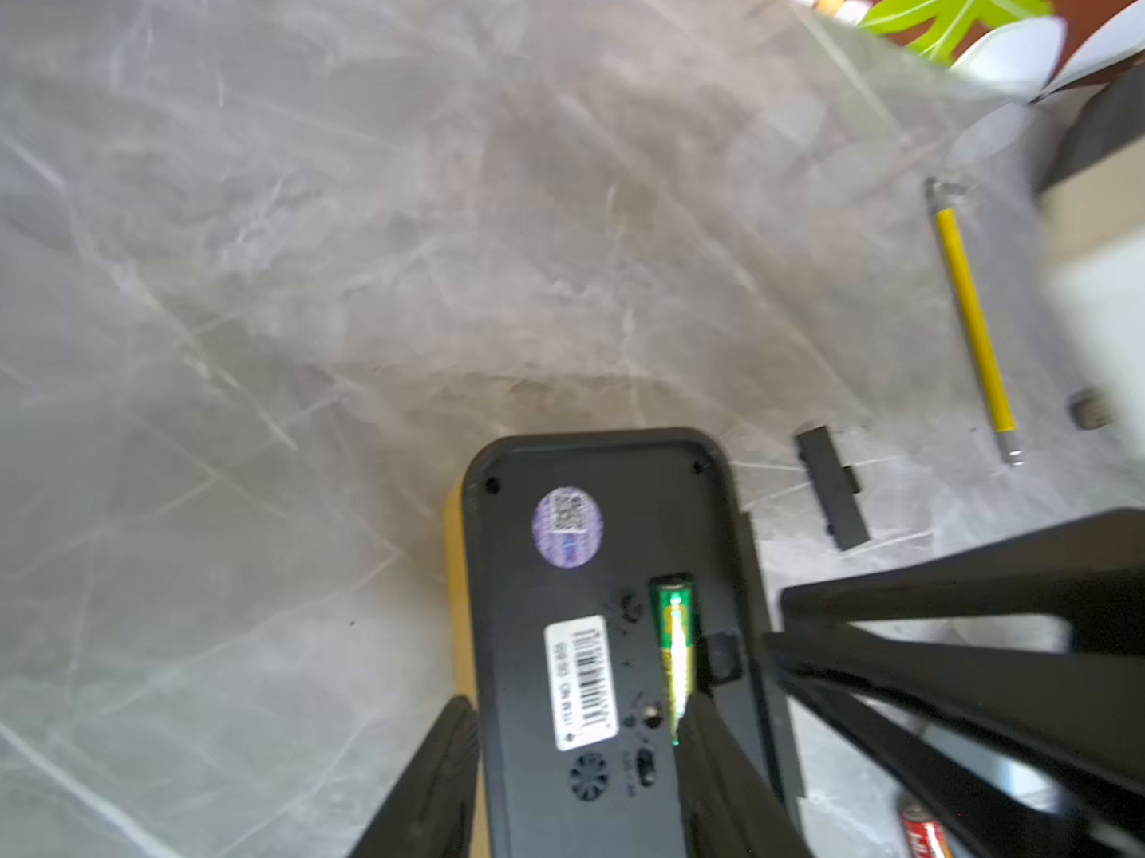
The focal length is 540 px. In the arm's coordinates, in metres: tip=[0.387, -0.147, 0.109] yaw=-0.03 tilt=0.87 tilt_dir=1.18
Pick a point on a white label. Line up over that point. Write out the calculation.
White label: pixel (582, 688)
Going straight down, the gripper lands at: (491, 692)
Offset right in the picture ~ 0.028 m
Offset up in the picture ~ 0.000 m
Picture right, in the arm's axes = (cos(yaw), sin(yaw)) = (cos(-0.03), sin(-0.03)) = (1.000, -0.030)
Picture up, in the arm's axes = (-sin(yaw), cos(yaw)) = (0.030, 1.000)
Move = offset right * picture right + offset up * picture up = 0.028 * (1.000, -0.030) + 0.000 * (0.030, 1.000) = (0.028, -0.001) m
New position = tip + move = (0.387, -0.147) + (0.028, -0.001) = (0.415, -0.148) m
Length of the move = sqrt(0.028**2 + (-0.001)**2) = 0.028 m
Lined up to begin with (within 0.02 m)? 0.028 >= 0.02, so no
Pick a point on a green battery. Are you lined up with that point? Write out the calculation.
Green battery: pixel (672, 596)
Going straight down, the gripper lands at: (491, 692)
Offset right in the picture ~ 0.057 m
Offset up in the picture ~ 0.025 m
Picture right, in the arm's axes = (cos(yaw), sin(yaw)) = (cos(-0.03), sin(-0.03)) = (1.000, -0.030)
Picture up, in the arm's axes = (-sin(yaw), cos(yaw)) = (0.030, 1.000)
Move = offset right * picture right + offset up * picture up = 0.057 * (1.000, -0.030) + 0.025 * (0.030, 1.000) = (0.058, 0.023) m
New position = tip + move = (0.387, -0.147) + (0.058, 0.023) = (0.445, -0.124) m
Length of the move = sqrt(0.058**2 + 0.023**2) = 0.062 m
Lined up (within 0.02 m)? 0.062 >= 0.02, so no
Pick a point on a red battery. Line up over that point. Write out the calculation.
Red battery: pixel (927, 848)
Going straight down, the gripper lands at: (491, 692)
Offset right in the picture ~ 0.195 m
Offset up in the picture ~ -0.066 m
Picture right, in the arm's axes = (cos(yaw), sin(yaw)) = (cos(-0.03), sin(-0.03)) = (1.000, -0.030)
Picture up, in the arm's axes = (-sin(yaw), cos(yaw)) = (0.030, 1.000)
Move = offset right * picture right + offset up * picture up = 0.195 * (1.000, -0.030) + (-0.066) * (0.030, 1.000) = (0.193, -0.072) m
New position = tip + move = (0.387, -0.147) + (0.193, -0.072) = (0.580, -0.219) m
Length of the move = sqrt(0.193**2 + (-0.072)**2) = 0.206 m
Lined up to begin with (within 0.02 m)? 0.206 >= 0.02, so no
